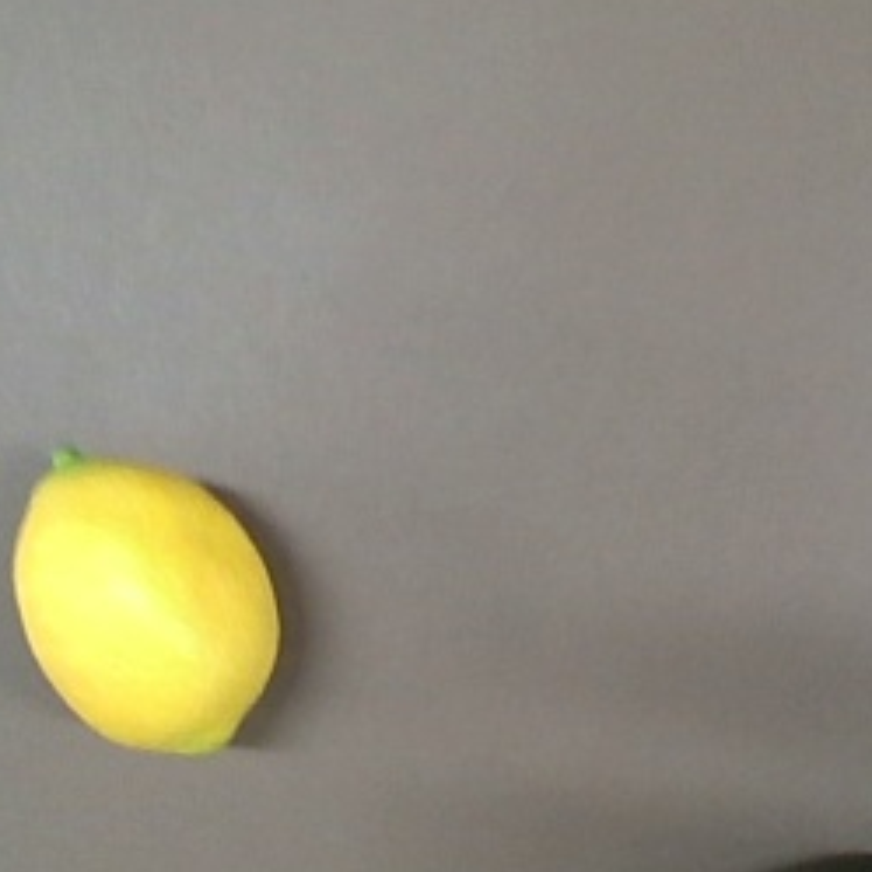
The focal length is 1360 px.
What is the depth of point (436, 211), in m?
0.418
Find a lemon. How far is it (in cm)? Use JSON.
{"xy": [141, 579], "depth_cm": 32.7}
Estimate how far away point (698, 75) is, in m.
0.424
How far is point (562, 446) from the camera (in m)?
0.421
